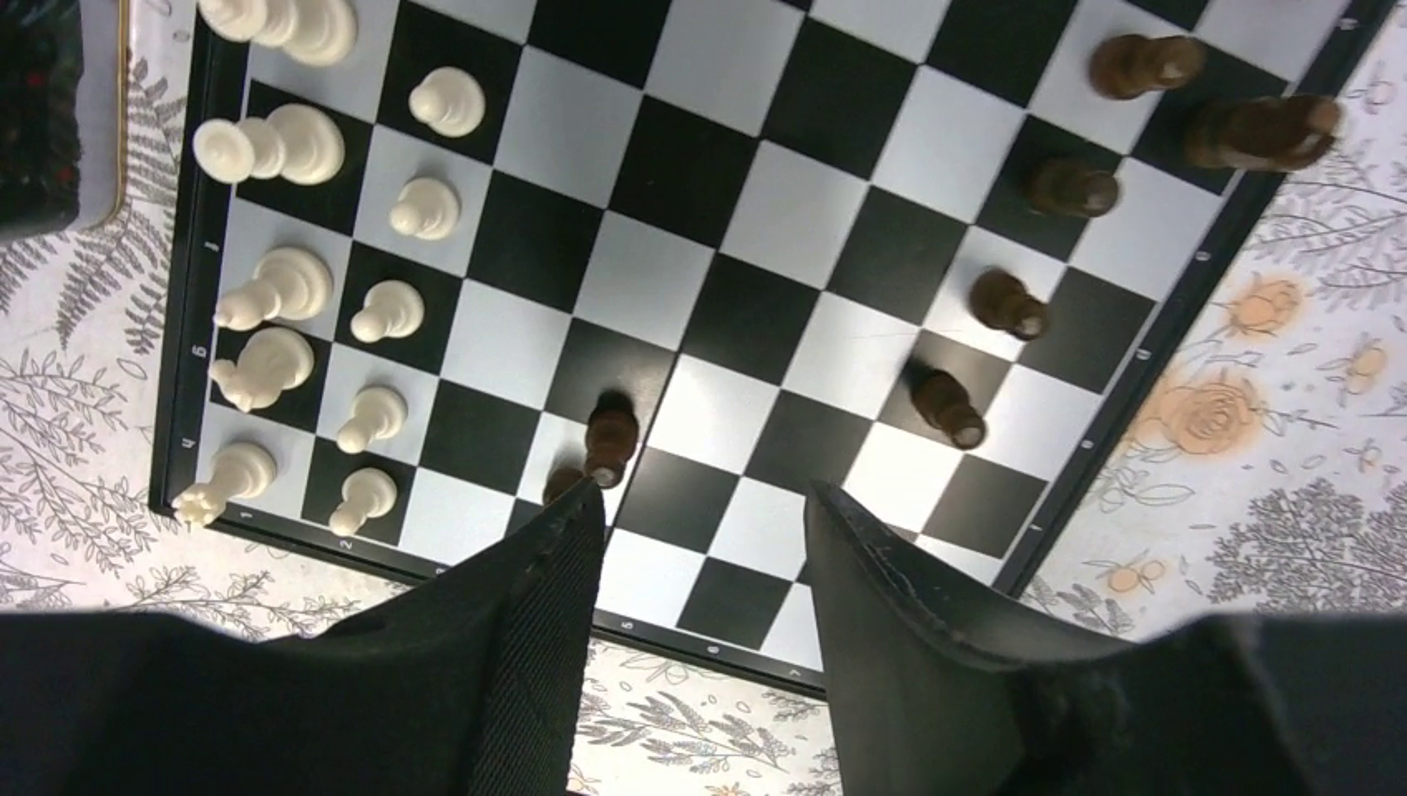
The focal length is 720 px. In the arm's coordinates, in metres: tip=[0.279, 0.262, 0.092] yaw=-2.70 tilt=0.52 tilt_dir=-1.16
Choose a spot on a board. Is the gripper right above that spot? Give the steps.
Board: at (780, 214)
Spot straight below the gripper: (704, 385)
Error right in the image ≈ 0.021 m
Error up in the image ≈ 0.050 m
Image right, in the arm's axes = (cos(yaw), sin(yaw)) = (cos(-2.70), sin(-2.70)) = (-0.904, -0.427)
Image up, in the arm's axes = (-sin(yaw), cos(yaw)) = (0.427, -0.904)
Move = error right × image right + error up × image up = 0.021 × (-0.904, -0.427) + 0.050 × (0.427, -0.904) = (0.002, -0.054) m
Goal = tip + move = (0.279, 0.262) + (0.002, -0.054) = (0.281, 0.208) m
Length of the move = √(0.002² + (-0.054)²) = 0.054 m
Lined up (within 0.02 m)? 0.054 ≥ 0.02, so no
